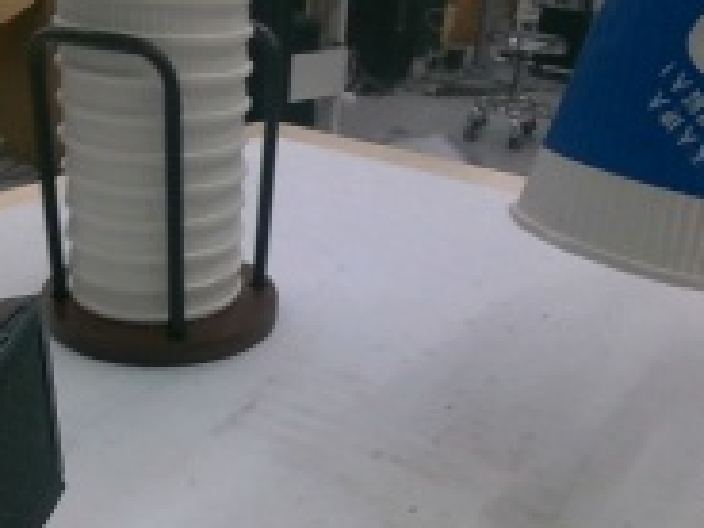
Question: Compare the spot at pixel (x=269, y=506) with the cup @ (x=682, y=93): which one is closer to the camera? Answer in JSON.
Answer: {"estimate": "cup @ (x=682, y=93)"}

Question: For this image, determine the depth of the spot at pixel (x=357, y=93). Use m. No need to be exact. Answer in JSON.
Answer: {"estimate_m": 3.98}

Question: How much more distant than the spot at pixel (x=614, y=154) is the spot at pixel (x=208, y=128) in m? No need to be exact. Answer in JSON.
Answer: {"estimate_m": 0.10}

